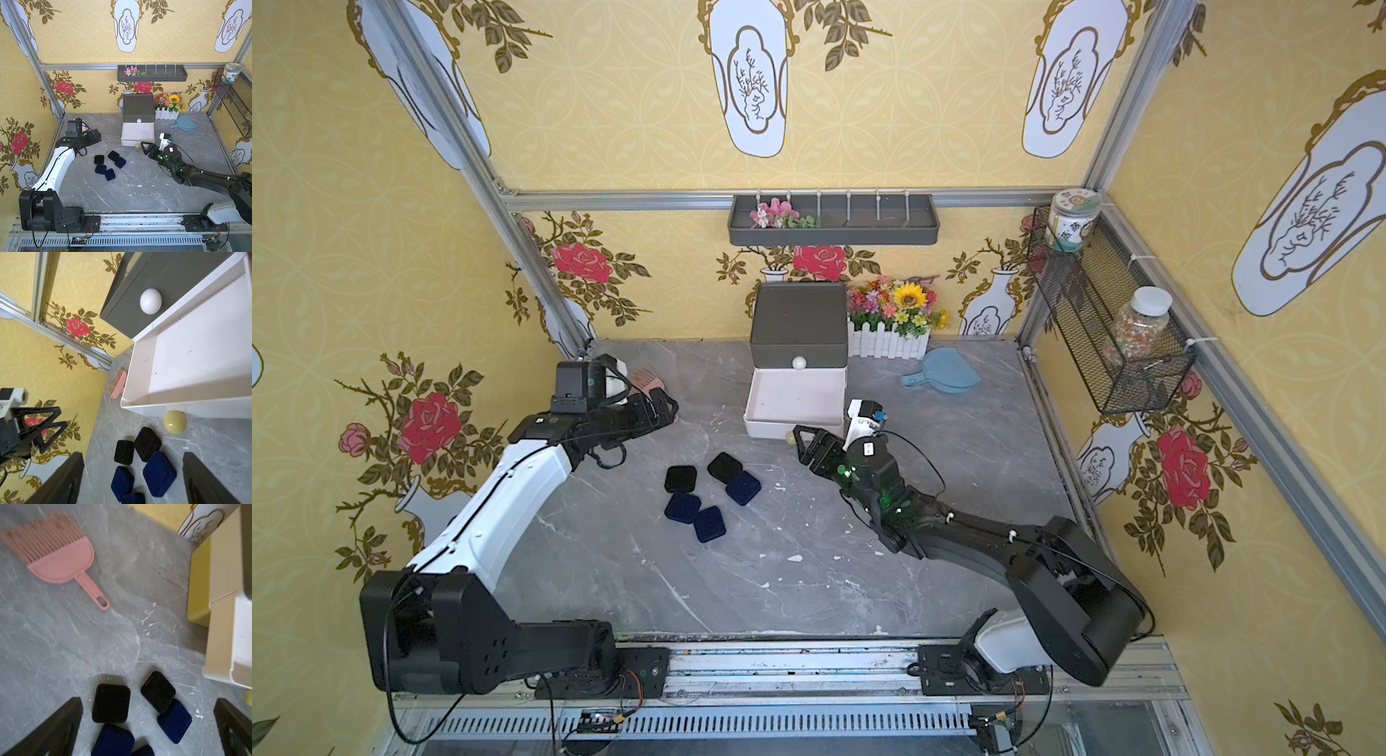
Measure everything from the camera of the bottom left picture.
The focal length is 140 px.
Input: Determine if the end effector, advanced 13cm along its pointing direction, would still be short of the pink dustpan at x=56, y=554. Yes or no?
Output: Yes
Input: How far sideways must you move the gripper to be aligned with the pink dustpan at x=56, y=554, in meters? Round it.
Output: 0.16m left
